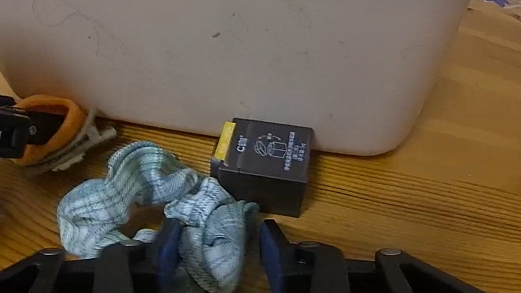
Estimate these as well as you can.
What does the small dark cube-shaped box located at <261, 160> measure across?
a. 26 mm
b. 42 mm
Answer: b
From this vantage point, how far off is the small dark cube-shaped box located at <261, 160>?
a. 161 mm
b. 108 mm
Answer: a
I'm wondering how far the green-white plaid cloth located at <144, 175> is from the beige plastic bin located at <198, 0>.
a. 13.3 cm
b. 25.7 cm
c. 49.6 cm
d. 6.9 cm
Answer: d
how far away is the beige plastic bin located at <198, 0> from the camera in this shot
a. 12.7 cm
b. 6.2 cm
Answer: a
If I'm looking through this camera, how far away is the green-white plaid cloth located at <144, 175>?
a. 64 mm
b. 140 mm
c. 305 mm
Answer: b
